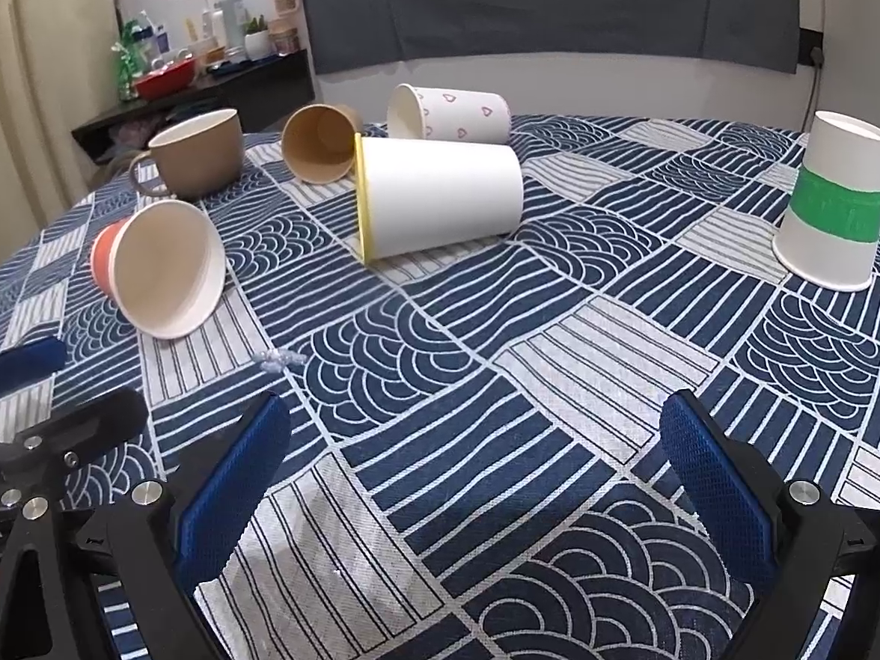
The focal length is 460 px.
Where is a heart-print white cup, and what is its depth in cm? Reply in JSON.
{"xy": [453, 115], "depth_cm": 35.1}
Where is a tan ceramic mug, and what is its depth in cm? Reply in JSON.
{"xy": [198, 155], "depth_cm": 36.7}
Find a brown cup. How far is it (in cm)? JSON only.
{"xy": [318, 144], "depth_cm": 39.9}
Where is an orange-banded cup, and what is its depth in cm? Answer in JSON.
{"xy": [161, 271], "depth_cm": 21.7}
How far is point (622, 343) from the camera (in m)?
0.196
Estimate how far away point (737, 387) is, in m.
0.165
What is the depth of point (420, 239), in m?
0.249
